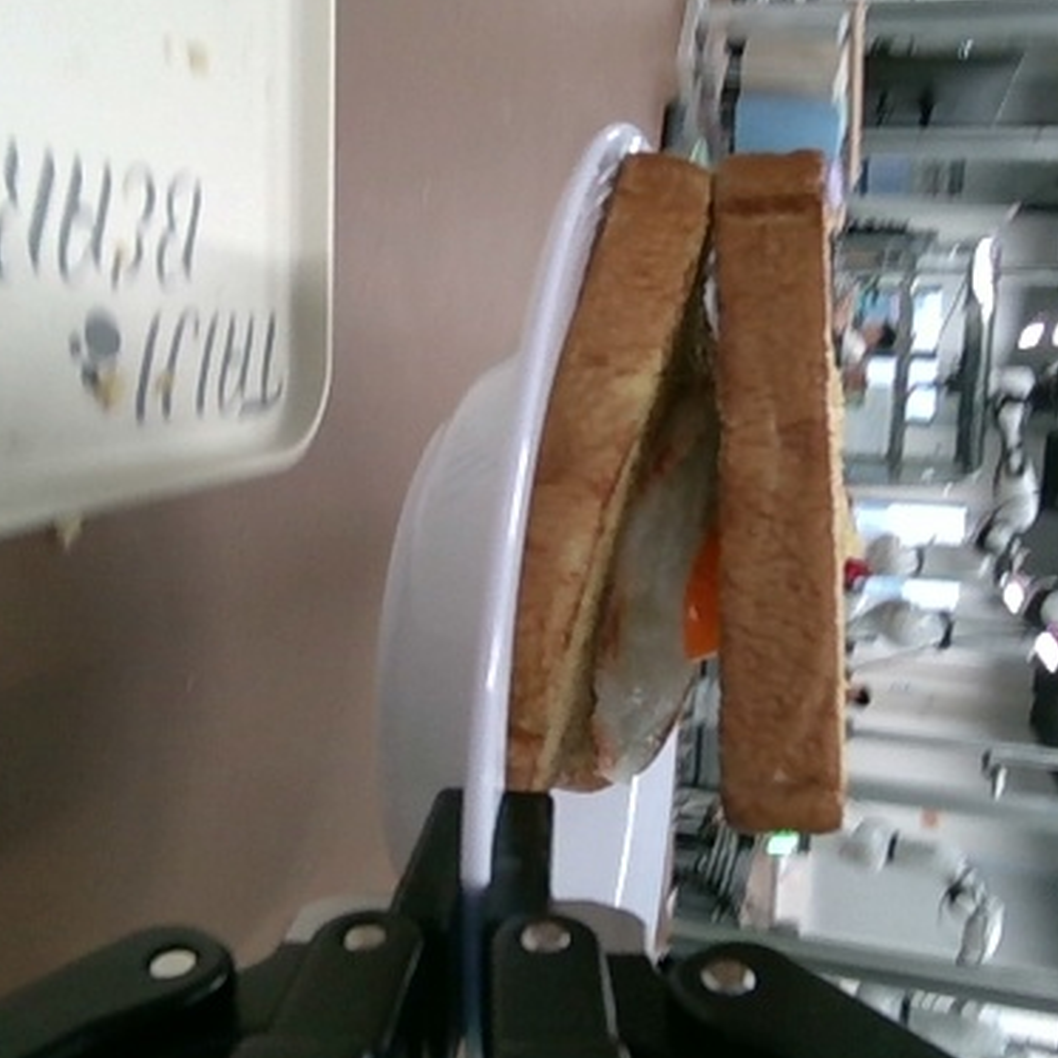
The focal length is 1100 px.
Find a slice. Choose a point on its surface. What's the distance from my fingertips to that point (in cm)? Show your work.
Where the fingertips would meet: pixel (487, 893), depth ≈ 16.4 cm
Slice: pixel (784, 514), depth ≈ 16.4 cm
Ahead = object depth − fingertip depth = 16.4 − 16.4 = 0.0 cm
Right of the fingertips ≈ 4.4 cm
Down from the fingertips ≈ -5.7 cm
Straight-line distance = √(ahead² + right² + down²) = √(0.0² + 4.4² + (-5.7)²) = 7.2 cm
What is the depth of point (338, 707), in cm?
43.2
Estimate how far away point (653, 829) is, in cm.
30.7
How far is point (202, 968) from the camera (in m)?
0.11
